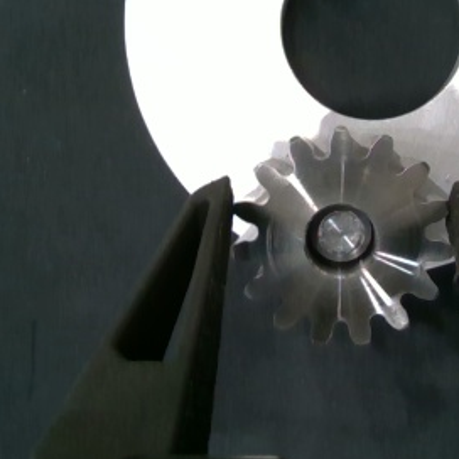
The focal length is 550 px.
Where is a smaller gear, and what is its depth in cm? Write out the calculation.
Location: (340, 211)
Opposite edges: (321, 150), (367, 342)
Apparent size = √((367 − 321)² + (342 − 150)²) = 197 px
True size ≈ 4.4 cm
Depth = focal length × true size ÷ apparent size = 550 × 4.4 ÷ 197 = 12.3 cm
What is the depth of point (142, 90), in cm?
14.9
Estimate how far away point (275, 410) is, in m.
0.170
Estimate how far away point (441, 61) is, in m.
0.153
